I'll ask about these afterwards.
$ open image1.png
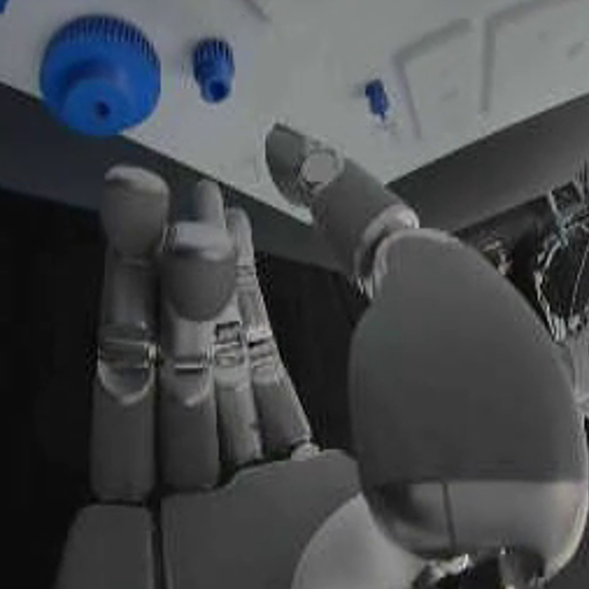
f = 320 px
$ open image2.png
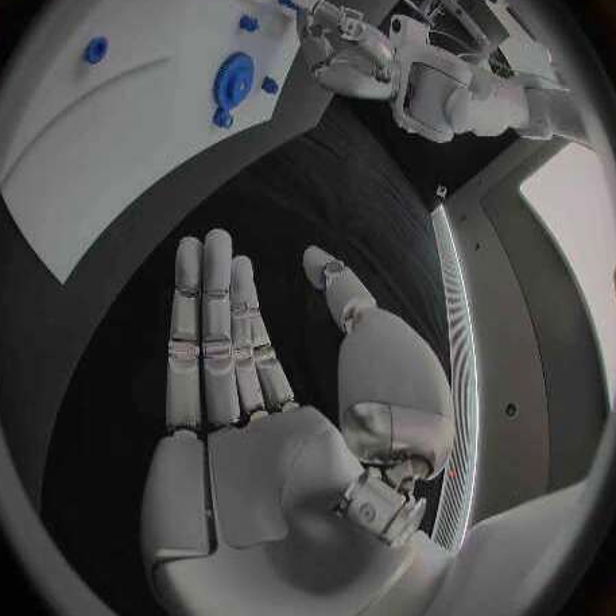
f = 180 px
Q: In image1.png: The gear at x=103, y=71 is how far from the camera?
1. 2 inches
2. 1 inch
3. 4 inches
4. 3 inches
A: 3. 4 inches
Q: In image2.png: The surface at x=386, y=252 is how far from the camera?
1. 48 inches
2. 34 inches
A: 1. 48 inches
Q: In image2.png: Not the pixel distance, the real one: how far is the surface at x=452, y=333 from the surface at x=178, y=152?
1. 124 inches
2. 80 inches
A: 2. 80 inches
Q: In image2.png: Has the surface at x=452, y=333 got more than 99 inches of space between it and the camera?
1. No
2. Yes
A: 1. No
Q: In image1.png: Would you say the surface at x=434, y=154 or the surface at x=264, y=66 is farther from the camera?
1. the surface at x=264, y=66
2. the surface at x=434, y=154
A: 2. the surface at x=434, y=154
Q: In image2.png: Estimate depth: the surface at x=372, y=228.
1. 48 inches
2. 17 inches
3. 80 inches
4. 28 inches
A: 1. 48 inches
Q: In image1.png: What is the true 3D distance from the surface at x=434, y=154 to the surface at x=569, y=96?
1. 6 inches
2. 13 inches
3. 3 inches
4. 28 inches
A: 1. 6 inches
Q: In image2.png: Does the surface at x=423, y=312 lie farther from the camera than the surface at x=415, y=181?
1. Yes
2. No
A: 2. No
